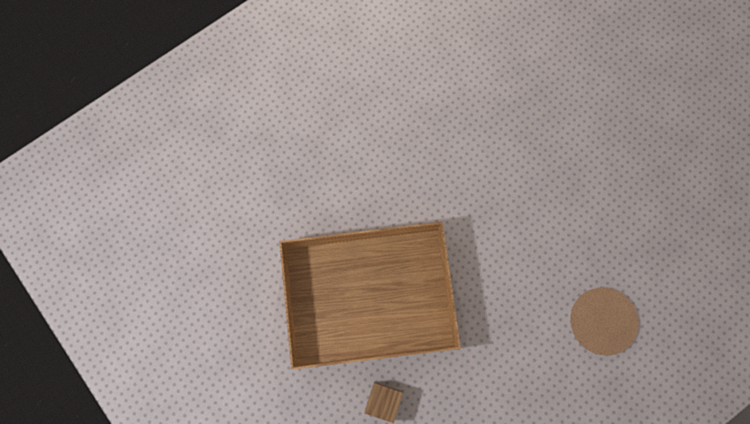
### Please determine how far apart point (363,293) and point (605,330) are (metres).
0.344

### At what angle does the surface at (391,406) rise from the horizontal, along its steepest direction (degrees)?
0

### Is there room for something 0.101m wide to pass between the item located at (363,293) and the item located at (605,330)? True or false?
True.

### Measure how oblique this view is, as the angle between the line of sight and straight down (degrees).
11

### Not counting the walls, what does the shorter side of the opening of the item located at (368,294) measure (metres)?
0.167

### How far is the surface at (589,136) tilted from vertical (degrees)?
90

